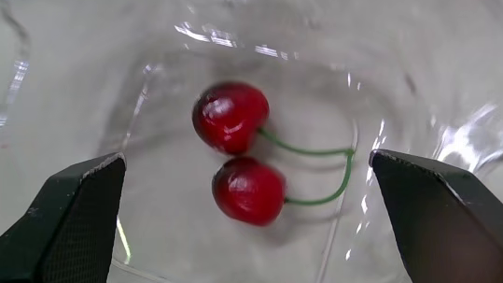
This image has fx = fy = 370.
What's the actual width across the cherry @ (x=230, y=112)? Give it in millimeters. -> 28
